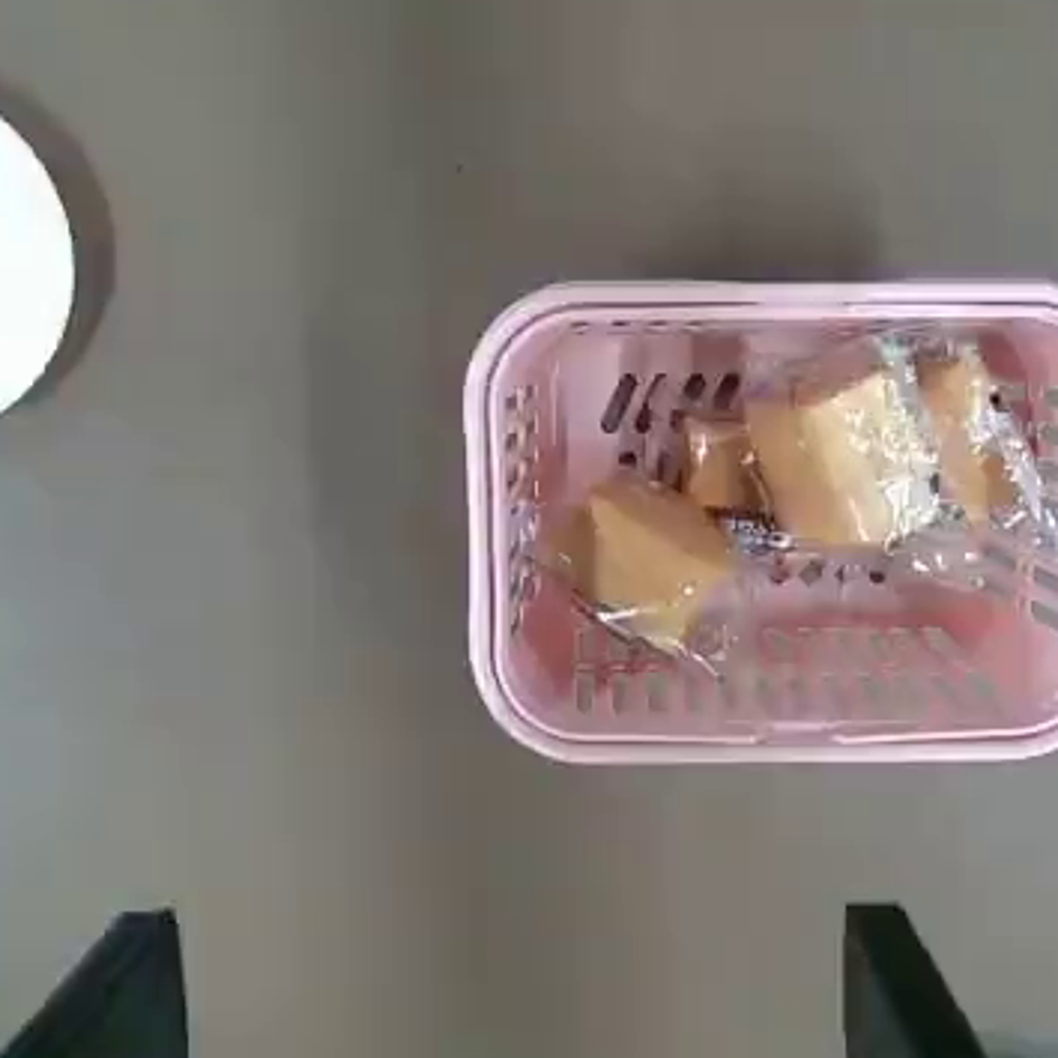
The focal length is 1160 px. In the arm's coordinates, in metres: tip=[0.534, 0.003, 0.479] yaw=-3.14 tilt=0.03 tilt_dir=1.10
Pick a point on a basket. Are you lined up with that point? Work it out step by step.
Basket: at (796, 521)
Spot straight below the gripper: (582, 510)
Gap right in the image ≈ 0.101 m
Gap up in the image ≈ -0.009 m
Image right, in the arm's axes = (cos(yaw), sin(yaw)) = (cos(-3.14), sin(-3.14)) = (-1.000, -0.002)
Image up, in the arm's axes = (-sin(yaw), cos(yaw)) = (0.002, -1.000)
Move = gap right · image right + gap up · image up = 0.101 · (-1.000, -0.002) + (-0.009) · (0.002, -1.000) = (-0.101, 0.009) m
Goal = tip + move = (0.534, 0.003) + (-0.101, 0.009) = (0.433, 0.012) m
Distance to move = √((-0.101)² + 0.009²) = 0.101 m
Lined up (within 0.02 m)? 0.101 ≥ 0.02, so no
